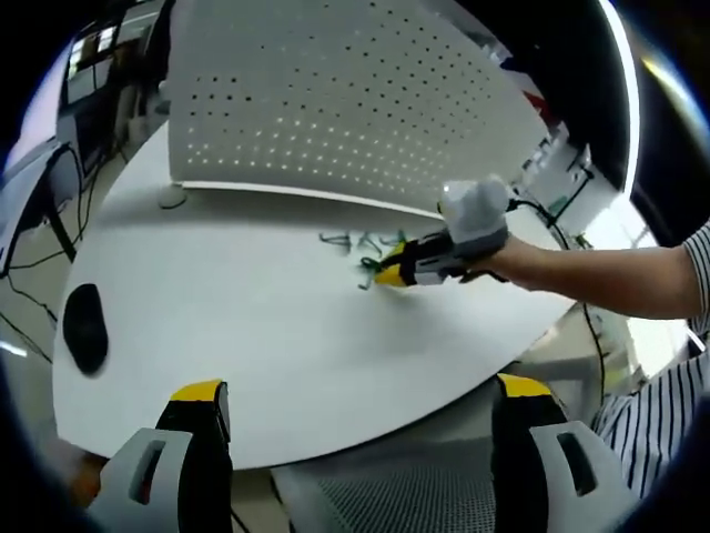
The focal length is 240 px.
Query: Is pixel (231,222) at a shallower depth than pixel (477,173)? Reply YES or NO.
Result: YES
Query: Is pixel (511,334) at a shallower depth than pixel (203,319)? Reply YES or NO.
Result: NO
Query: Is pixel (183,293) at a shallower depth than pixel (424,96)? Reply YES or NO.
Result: YES
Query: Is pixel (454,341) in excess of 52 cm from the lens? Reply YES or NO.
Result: NO
